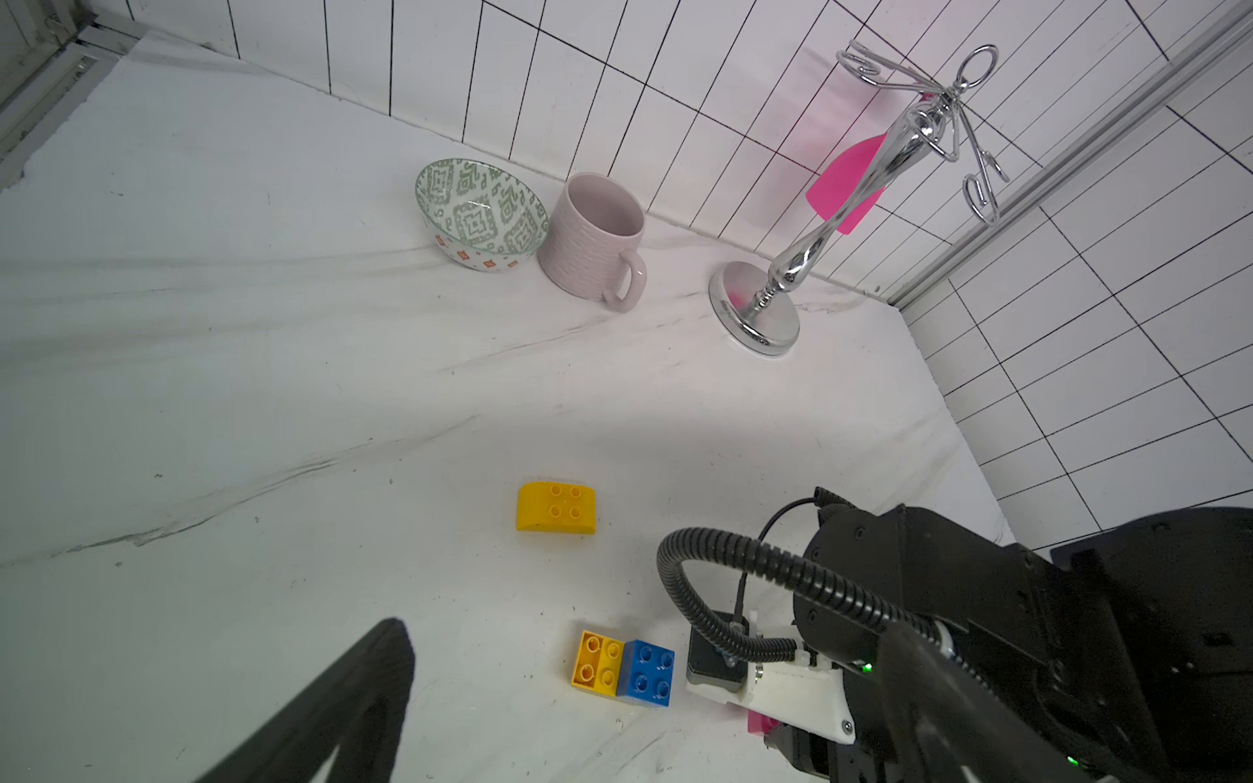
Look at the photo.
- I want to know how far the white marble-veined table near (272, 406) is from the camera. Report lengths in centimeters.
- Around 29.3 centimeters.
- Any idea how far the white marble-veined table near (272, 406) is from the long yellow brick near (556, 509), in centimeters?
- They're about 20.2 centimeters apart.
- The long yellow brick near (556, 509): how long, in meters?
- 0.060 meters, roughly.
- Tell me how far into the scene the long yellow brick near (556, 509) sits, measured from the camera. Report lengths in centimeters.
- The long yellow brick near (556, 509) sits about 33.7 centimeters away.
